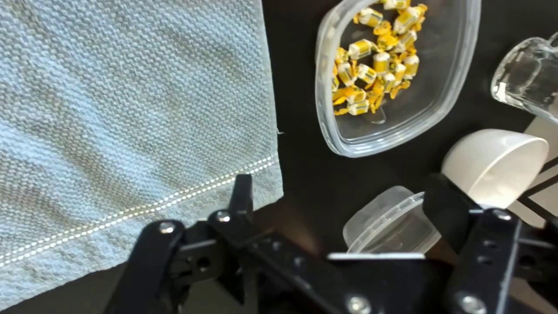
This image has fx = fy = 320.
Operator: How far does the towel at [139, 113] lie from the point of view of this shot? [centimetres] No need to be exact.
Robot: 27 centimeters
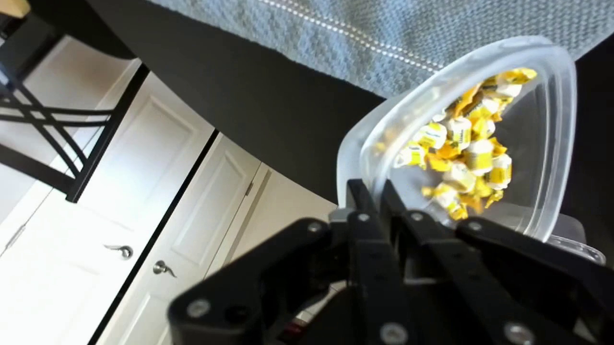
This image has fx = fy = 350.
Operator: How far does the container at [540, 120] lie from the point of view of this shot? [centimetres] No need to be exact.
Robot: 22 centimeters
